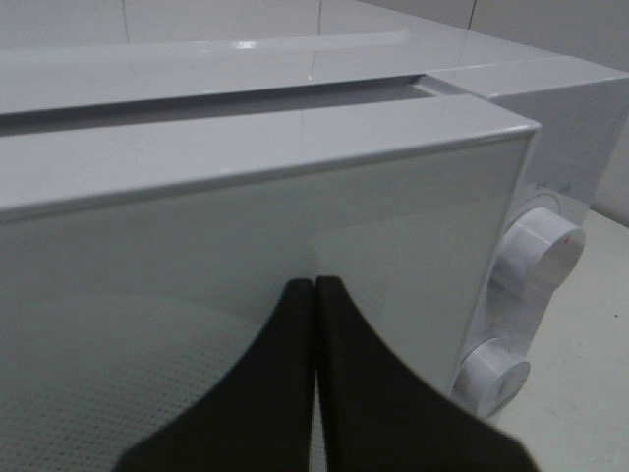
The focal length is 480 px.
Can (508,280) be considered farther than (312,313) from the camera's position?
Yes

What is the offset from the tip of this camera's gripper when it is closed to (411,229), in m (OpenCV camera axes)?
(0.027, -0.028, 0.011)

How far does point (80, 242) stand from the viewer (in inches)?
3.46

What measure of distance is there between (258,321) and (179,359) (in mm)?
20

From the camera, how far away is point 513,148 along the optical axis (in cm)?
13.4

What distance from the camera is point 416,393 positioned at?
71 mm

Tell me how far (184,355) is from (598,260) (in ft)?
1.738

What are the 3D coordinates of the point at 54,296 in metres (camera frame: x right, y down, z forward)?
(-0.048, 0.015, 0.090)

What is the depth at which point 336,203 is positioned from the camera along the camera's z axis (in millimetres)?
113

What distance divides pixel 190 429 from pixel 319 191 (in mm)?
59

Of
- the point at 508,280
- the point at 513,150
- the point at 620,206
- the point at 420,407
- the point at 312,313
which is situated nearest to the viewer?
the point at 420,407

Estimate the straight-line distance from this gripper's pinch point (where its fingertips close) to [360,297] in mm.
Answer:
21

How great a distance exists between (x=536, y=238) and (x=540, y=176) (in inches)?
1.00

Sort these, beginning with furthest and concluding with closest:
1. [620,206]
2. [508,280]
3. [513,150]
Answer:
1. [620,206]
2. [508,280]
3. [513,150]

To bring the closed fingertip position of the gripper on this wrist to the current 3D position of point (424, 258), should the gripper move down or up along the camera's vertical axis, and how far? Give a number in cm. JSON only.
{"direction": "up", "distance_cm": 1.9}

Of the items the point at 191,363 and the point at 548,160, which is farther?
the point at 548,160

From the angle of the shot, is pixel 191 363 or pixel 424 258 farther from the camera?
pixel 424 258

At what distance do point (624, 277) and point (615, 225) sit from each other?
0.124 m

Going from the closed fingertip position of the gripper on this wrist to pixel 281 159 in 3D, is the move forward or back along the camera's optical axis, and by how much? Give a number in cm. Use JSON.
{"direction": "back", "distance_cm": 1.8}

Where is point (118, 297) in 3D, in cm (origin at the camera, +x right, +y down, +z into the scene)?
(-3.8, 1.6, 9.7)

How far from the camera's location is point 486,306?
19.4cm

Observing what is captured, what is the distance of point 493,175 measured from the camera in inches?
5.38

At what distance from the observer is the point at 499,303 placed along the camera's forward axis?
0.648ft

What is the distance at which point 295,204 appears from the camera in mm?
107

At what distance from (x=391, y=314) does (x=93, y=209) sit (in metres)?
0.093

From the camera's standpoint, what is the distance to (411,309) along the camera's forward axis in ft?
0.497

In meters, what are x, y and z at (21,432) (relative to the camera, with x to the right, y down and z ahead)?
(-0.060, 0.045, 0.100)
